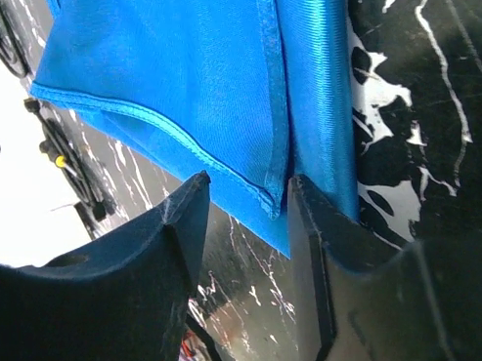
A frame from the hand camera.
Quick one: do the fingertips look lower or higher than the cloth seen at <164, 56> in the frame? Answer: lower
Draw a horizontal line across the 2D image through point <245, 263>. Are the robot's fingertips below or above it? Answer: above
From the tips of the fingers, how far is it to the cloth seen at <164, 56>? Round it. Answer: 7 cm
